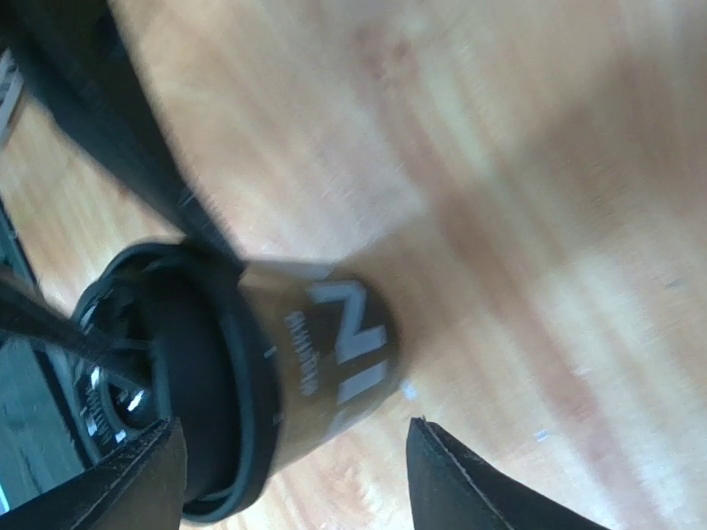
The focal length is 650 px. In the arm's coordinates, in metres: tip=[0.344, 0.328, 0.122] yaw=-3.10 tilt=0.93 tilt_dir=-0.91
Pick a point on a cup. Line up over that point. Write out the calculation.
Cup: at (325, 360)
Where the gripper would land: (482, 362)
Offset right in the picture ≈ -0.025 m
Offset up in the picture ≈ 0.007 m
Picture right, in the arm's axes = (cos(yaw), sin(yaw)) = (cos(-3.10), sin(-3.10)) = (-0.999, -0.042)
Picture up, in the arm's axes = (-sin(yaw), cos(yaw)) = (0.042, -0.999)
Move = offset right × picture right + offset up × picture up = -0.025 × (-0.999, -0.042) + 0.007 × (0.042, -0.999) = (0.025, -0.006) m
Goal = tip + move = (0.344, 0.328) + (0.025, -0.006) = (0.369, 0.322) m
Distance to move = √(0.025² + (-0.006)²) = 0.026 m
Lined up before the move (within 0.02 m)? 0.026 ≥ 0.02, so no
